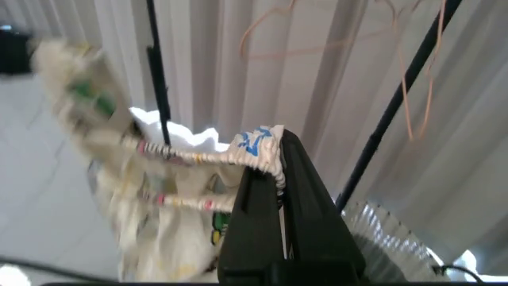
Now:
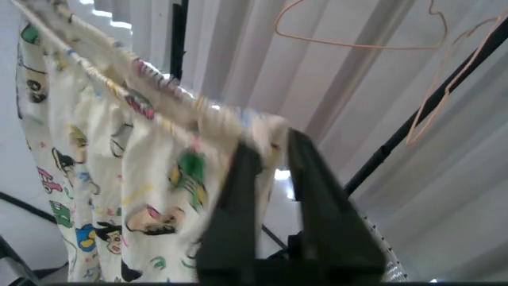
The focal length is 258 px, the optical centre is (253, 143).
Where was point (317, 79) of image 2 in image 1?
[299, 85]
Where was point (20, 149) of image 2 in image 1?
[32, 217]
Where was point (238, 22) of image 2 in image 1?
[213, 48]
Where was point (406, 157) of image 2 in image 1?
[404, 139]
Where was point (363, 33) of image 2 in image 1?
[331, 32]
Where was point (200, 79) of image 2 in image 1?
[189, 110]
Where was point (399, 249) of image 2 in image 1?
[421, 230]
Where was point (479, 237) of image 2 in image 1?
[497, 201]
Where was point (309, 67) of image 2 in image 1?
[290, 75]
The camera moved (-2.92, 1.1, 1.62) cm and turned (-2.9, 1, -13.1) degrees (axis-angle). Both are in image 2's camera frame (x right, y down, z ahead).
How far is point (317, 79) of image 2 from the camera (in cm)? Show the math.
Match in image 1: (299, 85)
Lens distortion: small
Corrected for the turn = (299, 85) rotated by (2.9, -1, 13.1) degrees = (308, 83)
Parallax in x = 308 - 317 = -9 px, too small to triangulate
Estimated depth ~ 106.3 cm
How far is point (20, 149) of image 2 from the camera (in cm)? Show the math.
Match in image 1: (32, 217)
Lens distortion: too large to triangulate
Estimated depth ~ 109.0 cm
